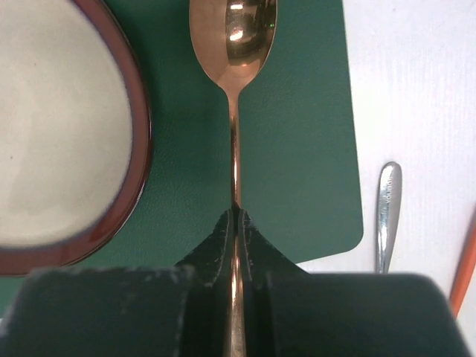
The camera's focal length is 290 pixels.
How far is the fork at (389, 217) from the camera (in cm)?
21.1
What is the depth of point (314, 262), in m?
0.216
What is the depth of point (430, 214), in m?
0.207
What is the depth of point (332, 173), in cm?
19.6
